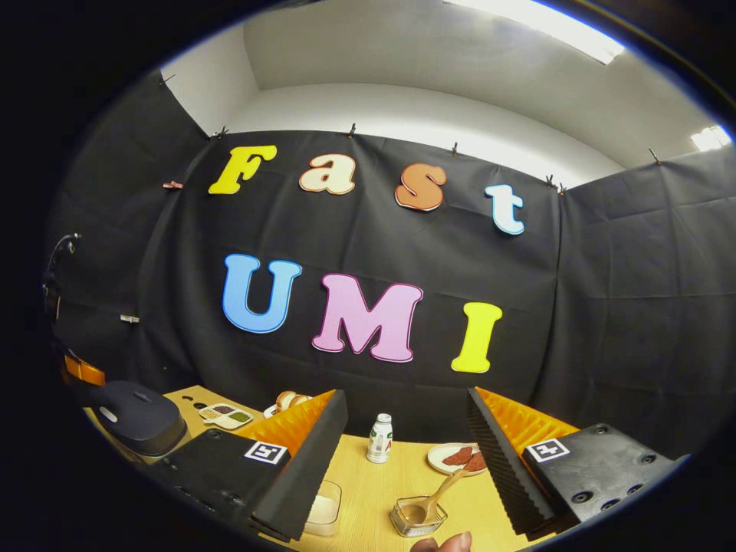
Which is closer: point (231,418), point (520,169)?
Point (231,418) is closer.

Where along the depth axis is point (552,346), counting from the camera?
Point (552,346) sits about 78.5 cm away.

Estimate depth: point (495,317).
Around 86.5 cm.

i need the depth for point (512,197)
98.4 cm.

Quick one: depth of point (566,170)?
114.7 cm.

